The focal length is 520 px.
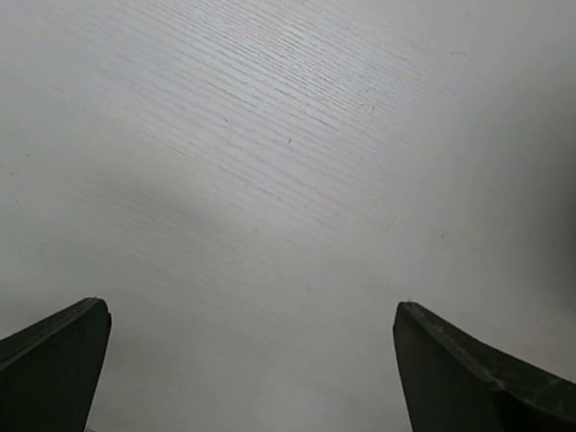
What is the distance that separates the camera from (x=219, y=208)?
1.014 ft

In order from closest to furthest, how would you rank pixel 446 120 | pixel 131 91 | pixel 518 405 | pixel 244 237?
pixel 518 405 → pixel 131 91 → pixel 244 237 → pixel 446 120

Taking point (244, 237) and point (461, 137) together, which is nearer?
point (244, 237)

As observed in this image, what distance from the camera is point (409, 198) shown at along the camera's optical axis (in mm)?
340

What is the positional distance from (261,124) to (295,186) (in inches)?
1.67

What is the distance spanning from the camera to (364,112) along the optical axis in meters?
0.326

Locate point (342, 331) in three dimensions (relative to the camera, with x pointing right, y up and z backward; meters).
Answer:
(0.035, -0.076, -0.337)

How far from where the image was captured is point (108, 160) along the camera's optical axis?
0.954 ft

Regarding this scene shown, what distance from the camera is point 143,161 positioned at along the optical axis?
0.295 m

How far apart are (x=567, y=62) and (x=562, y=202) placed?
0.307ft

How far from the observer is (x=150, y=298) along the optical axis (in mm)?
304

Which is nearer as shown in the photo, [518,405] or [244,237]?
[518,405]

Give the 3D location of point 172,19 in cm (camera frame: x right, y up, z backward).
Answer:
(-6.5, 10.9, -29.2)

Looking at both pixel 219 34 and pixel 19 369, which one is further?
pixel 219 34

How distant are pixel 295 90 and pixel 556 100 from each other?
0.182 meters

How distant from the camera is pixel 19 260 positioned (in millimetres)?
283

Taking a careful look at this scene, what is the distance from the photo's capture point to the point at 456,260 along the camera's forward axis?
1.158 ft

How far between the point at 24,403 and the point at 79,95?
0.729 feet

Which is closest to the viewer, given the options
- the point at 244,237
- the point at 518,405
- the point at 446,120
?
the point at 518,405

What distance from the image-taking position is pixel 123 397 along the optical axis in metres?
0.305

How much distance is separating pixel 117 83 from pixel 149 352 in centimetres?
15.8

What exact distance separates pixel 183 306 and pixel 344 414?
13.4 cm

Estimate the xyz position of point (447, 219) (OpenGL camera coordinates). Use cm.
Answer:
(10.6, -0.2, -34.8)
